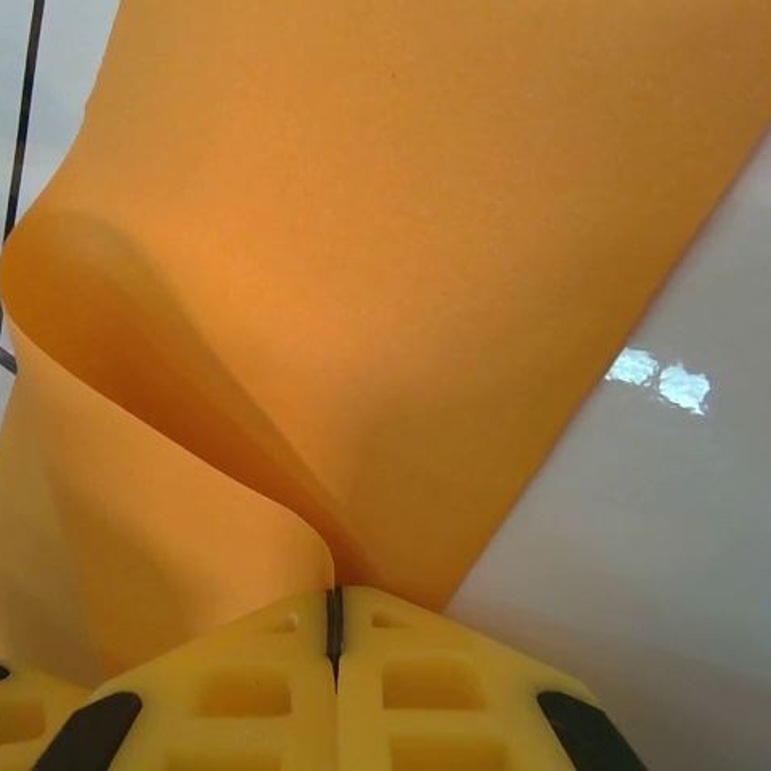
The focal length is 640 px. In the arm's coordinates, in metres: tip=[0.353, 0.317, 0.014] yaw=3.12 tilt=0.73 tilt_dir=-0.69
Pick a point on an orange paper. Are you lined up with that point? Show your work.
Orange paper: pixel (342, 248)
Going straight down, the gripper lands at: (345, 621)
Error right in the picture ≈ 0.003 m
Error up in the picture ≈ 0.055 m
Picture right, in the arm's axes = (cos(yaw), sin(yaw)) = (cos(3.12), sin(3.12)) = (-1.000, 0.022)
Picture up, in the arm's axes = (-sin(yaw), cos(yaw)) = (-0.022, -1.000)
Move = error right * picture right + error up * picture up = 0.003 * (-1.000, 0.022) + 0.055 * (-0.022, -1.000) = (-0.004, -0.055) m
New position = tip + move = (0.353, 0.317) + (-0.004, -0.055) = (0.349, 0.262) m
Distance to move = sqrt((-0.004)^2 + (-0.055)^2) = 0.055 m
Lined up (within 0.02 m)? 0.055 >= 0.02, so no
